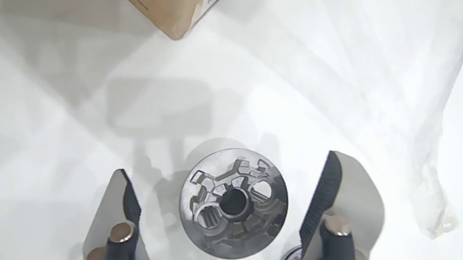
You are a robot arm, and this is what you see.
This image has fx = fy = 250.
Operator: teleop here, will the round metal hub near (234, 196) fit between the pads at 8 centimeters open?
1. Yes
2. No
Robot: 1.
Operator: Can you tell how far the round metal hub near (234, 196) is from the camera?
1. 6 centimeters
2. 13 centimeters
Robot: 2.
